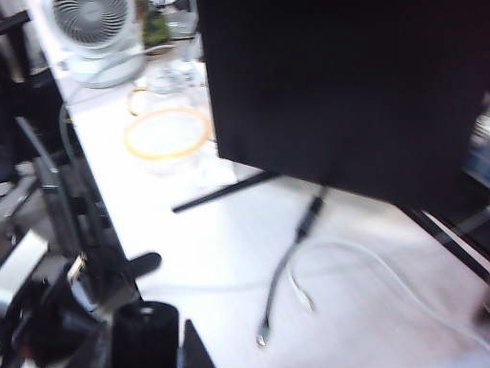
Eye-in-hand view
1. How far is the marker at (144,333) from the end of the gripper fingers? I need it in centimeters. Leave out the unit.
0.7
